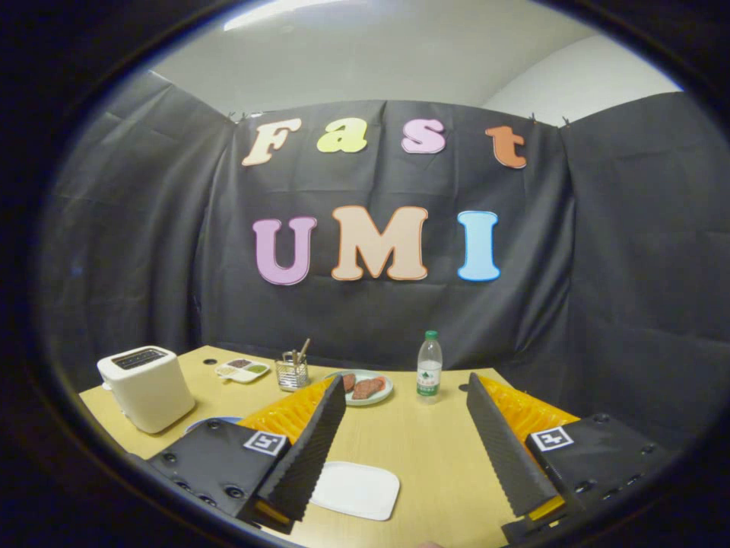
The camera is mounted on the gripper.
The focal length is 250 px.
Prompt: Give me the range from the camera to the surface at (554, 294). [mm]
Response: Approximately 726 mm.

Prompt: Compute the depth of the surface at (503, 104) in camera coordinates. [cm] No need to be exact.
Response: Approximately 124 cm.

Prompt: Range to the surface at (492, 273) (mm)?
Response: Approximately 805 mm.

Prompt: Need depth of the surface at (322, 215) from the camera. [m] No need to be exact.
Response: Approximately 0.94 m.

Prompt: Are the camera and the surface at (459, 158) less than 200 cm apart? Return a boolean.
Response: True

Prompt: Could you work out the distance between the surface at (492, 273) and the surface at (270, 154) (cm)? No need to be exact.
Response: Approximately 114 cm.

